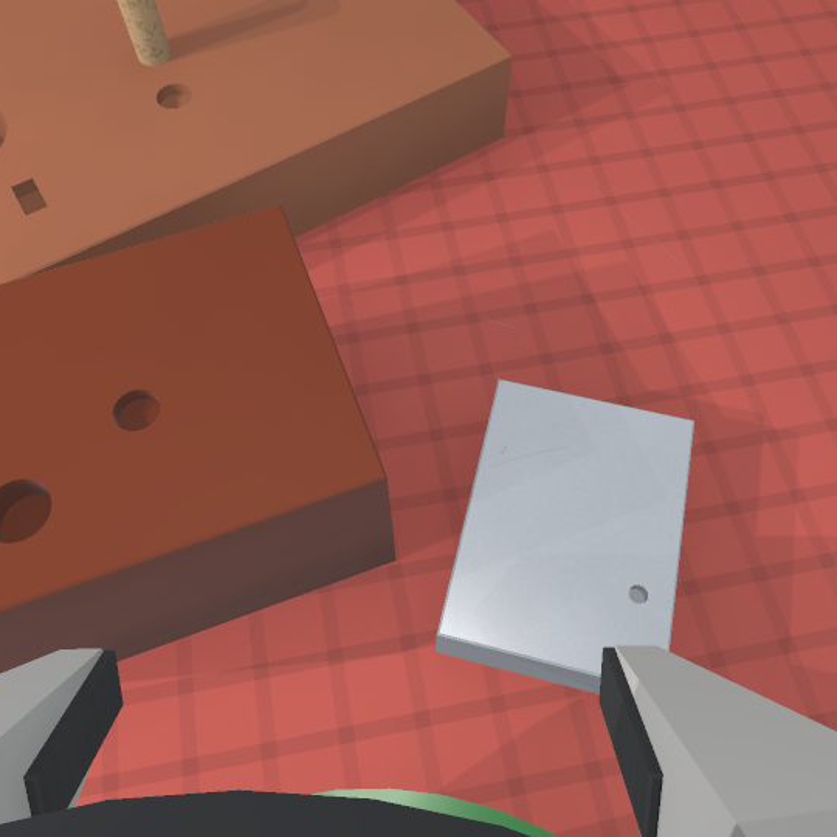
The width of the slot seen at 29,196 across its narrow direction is 6 mm.
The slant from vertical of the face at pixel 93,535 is 90 deg.
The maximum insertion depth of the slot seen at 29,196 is 4 mm.
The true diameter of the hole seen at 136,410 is 9 mm.
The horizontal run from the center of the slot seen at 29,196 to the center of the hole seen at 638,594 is 177 mm.
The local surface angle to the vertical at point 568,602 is 90 deg.
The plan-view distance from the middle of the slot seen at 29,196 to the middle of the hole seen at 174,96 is 49 mm.
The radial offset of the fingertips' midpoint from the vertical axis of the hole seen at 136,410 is 69 mm.
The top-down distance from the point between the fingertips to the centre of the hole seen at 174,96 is 172 mm.
